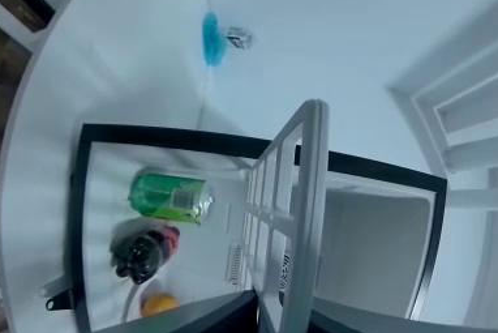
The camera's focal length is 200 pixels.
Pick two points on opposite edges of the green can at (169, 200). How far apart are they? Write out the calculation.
Physical size ≈ 6.1 cm
Edges: (165, 220), (175, 175)
Size in the image = sqrt((175 - 165)^2 + (220 - 175)^2) = 46 px
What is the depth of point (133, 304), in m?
0.251
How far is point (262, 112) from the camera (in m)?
0.687
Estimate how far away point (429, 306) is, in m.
0.774
